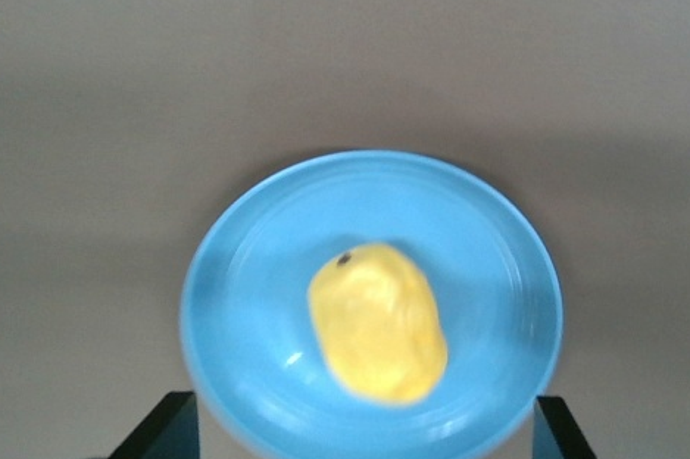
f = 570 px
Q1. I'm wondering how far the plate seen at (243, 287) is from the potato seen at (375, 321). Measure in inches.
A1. 3.2

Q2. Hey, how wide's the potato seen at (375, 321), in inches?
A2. 2.3

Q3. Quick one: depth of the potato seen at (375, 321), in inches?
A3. 10.3

